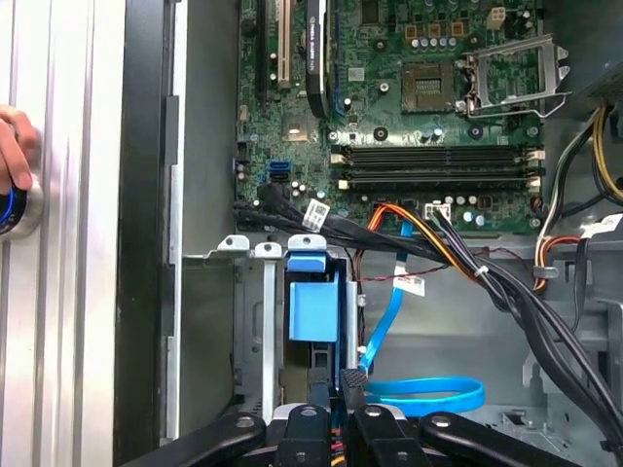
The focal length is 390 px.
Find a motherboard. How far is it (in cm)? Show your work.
Pixel: (375, 101)
Endpoints: (238, 113), (540, 118)
Span in the image = √((540 - 238)² + (118 - 113)²) = 302 px
Actual span ≈ 24.1 cm
Depth = focal length × actual span / span in the image = 390 × 24.1 / 302 = 31.1 cm
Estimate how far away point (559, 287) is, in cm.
25.9
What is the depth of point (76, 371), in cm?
35.4
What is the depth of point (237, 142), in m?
0.315
